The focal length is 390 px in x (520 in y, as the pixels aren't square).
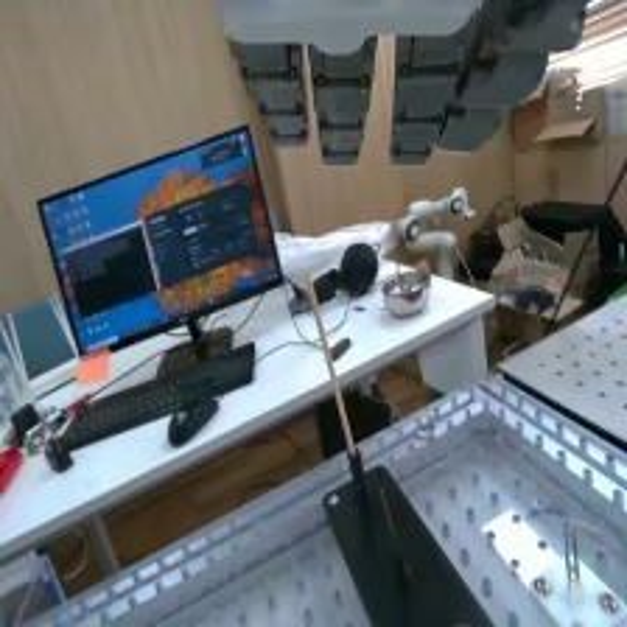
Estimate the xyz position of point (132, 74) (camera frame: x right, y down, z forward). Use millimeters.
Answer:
(-1167, -1133, 2403)

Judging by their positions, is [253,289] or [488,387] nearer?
[488,387]

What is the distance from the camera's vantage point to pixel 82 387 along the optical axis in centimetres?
111.2

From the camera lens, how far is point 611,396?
384 millimetres

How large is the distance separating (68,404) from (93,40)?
2032mm

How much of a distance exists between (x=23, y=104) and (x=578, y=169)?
3.567m

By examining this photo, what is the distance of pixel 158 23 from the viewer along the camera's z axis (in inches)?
94.64

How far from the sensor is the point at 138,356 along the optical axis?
3.849 ft

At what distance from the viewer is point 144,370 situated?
1.051 m

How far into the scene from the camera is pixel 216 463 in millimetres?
2064

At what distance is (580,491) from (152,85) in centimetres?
276.6

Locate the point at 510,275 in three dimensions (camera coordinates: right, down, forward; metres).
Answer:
(1.085, -0.154, 2.146)

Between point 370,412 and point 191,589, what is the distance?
817 mm

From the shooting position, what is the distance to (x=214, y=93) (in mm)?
2567

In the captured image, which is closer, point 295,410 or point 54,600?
point 54,600

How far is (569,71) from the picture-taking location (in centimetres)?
267.2

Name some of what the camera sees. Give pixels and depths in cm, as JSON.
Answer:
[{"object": "black strip", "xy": [407, 561], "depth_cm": 29.6}]

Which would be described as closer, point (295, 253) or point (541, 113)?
point (295, 253)
